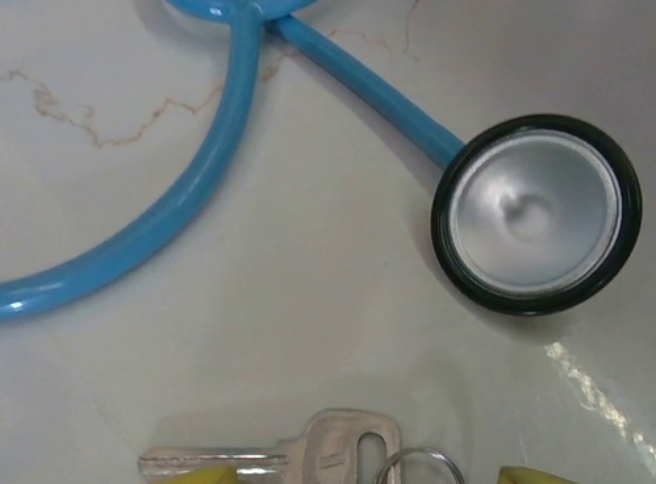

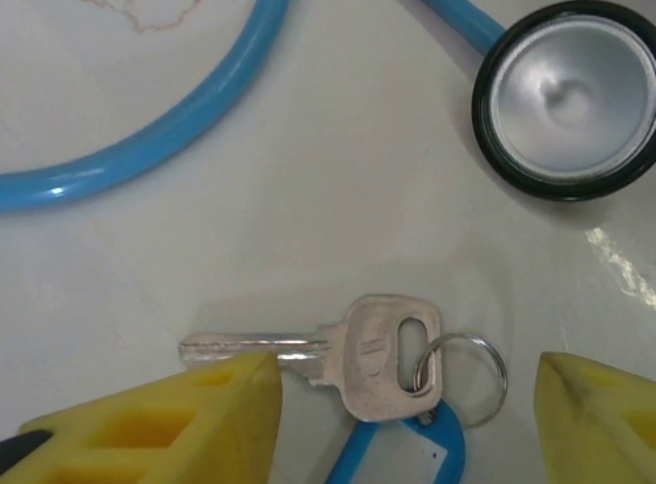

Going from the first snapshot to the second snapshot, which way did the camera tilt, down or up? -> Down
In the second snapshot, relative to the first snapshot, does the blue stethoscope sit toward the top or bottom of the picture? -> Top
